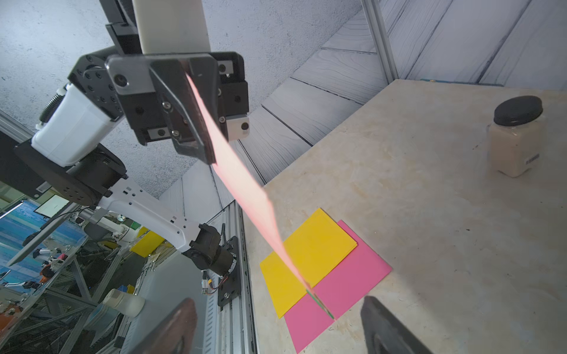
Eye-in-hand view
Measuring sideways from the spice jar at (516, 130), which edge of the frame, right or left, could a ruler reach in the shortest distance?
Right
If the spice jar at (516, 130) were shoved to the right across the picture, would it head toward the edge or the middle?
The edge
